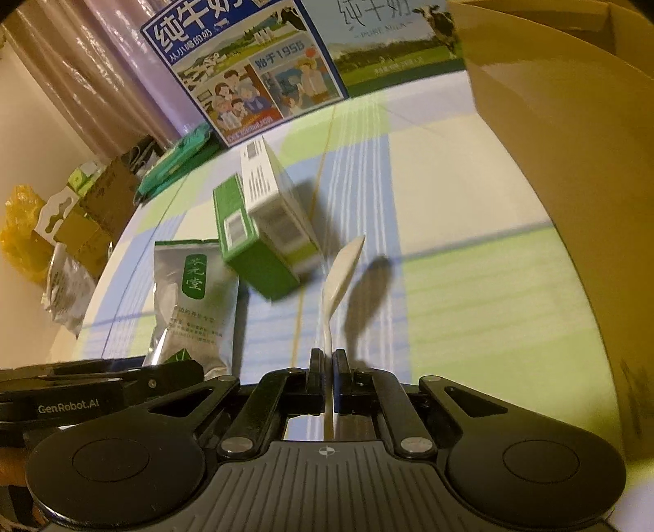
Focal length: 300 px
Depth to pixel x=479, y=310, please.
[a] 8.6 centimetres [b] 2.5 centimetres [c] 15.9 centimetres [d] 4.6 centimetres
c
Pixel x=239, y=212 — depth?
[a] 11.6 centimetres [b] 21.5 centimetres [c] 6.2 centimetres
b
Guess how far pixel x=310, y=143 is from the lens.
[a] 35.7 centimetres [b] 8.7 centimetres [c] 17.7 centimetres
a
Depth check: is pixel x=516, y=167 in front of pixel x=449, y=299 from the camera's point of view?
[a] No [b] Yes
a
Could you estimate how far pixel x=206, y=143 is from the camera?
[a] 46.8 centimetres [b] 97.6 centimetres
a
